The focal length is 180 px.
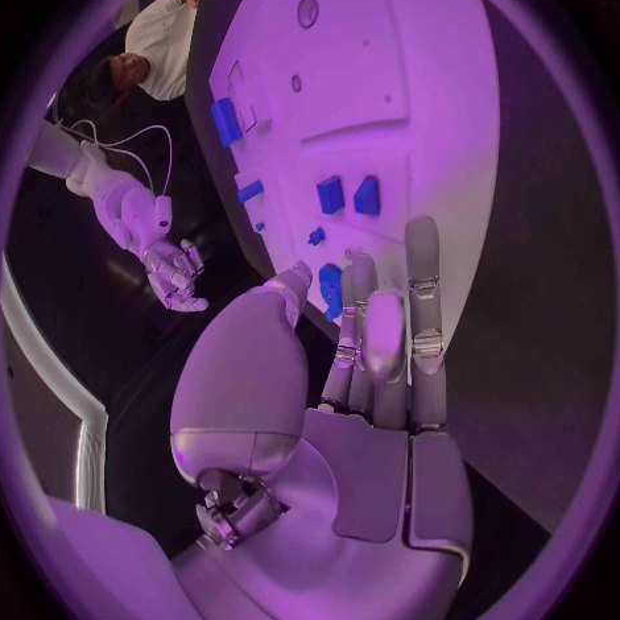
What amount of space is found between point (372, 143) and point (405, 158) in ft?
0.087

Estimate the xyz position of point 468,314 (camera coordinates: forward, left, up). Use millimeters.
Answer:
(105, -122, -3)

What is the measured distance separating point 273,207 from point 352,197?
0.509 ft

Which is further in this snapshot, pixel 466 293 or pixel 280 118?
pixel 280 118

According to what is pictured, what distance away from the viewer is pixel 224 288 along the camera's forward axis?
3.401 feet

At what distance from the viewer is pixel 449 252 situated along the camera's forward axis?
98 millimetres

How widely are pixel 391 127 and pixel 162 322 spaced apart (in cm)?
144.2

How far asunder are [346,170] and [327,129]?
0.030 m

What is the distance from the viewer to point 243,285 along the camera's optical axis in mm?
1017

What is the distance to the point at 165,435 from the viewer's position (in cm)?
62.5

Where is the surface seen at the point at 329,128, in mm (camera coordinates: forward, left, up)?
(110, -14, 111)

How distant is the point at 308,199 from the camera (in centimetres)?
18.8

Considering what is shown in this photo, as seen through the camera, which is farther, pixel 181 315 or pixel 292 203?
pixel 181 315

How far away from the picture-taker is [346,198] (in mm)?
139

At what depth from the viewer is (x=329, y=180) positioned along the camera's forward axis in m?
0.135

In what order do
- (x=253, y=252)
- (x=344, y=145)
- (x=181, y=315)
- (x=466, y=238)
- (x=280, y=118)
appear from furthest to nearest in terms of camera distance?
(x=181, y=315) → (x=253, y=252) → (x=280, y=118) → (x=344, y=145) → (x=466, y=238)

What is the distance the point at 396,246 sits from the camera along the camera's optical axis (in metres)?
0.133

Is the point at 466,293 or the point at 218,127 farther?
the point at 218,127

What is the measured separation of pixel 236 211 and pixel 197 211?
553 mm

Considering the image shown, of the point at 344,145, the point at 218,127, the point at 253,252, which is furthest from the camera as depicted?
the point at 253,252

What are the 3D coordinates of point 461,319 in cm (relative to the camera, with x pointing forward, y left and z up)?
(11.3, -12.1, -0.7)

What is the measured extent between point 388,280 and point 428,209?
0.071 meters

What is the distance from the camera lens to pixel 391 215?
0.116 metres
